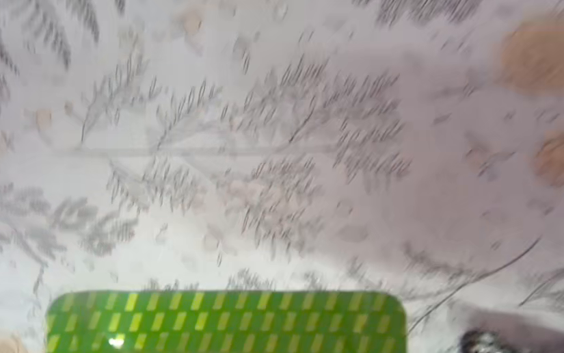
The z-distance from the camera to the point at (269,147) is 21.8 centimetres.
By my estimate, the point at (245,325) is 8.9 centimetres from the camera.
Relative to the camera, the point at (43,128) sits at a depth of 23.0 centimetres.
By my estimate, the point at (26,150) is 23.0 centimetres from the camera.
From the viewpoint of this photo, the point at (449,254) is 20.6 centimetres away.
In this image, the depth of the point at (12,167) is roughly 22.9 centimetres.
In the real scene, the point at (245,325) and the point at (43,128) are separated by 19.1 centimetres, point to point.
